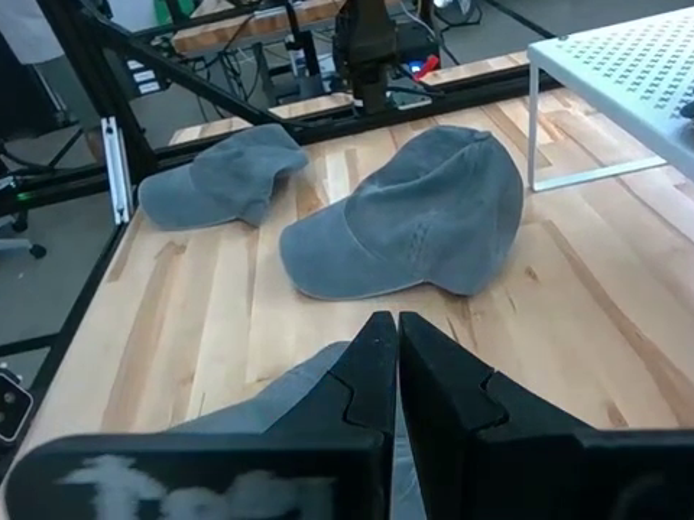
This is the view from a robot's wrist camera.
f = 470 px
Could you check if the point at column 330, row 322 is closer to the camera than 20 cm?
No
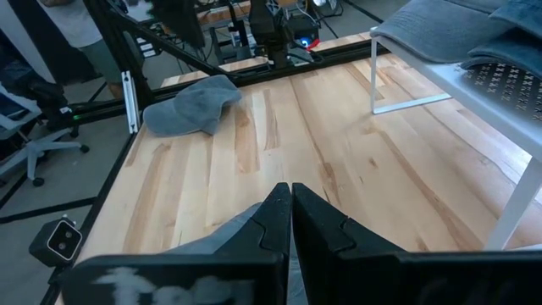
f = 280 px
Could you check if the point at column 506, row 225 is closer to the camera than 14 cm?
No
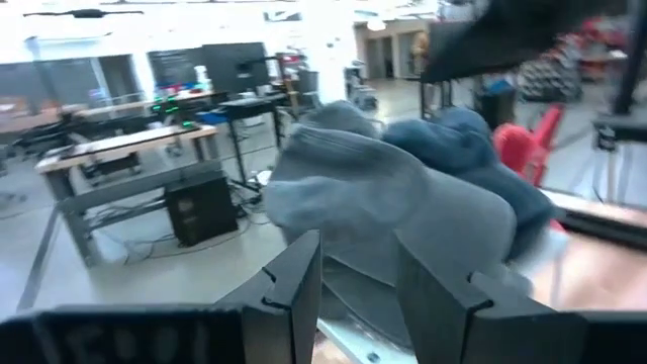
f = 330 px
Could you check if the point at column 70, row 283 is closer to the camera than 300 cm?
Yes
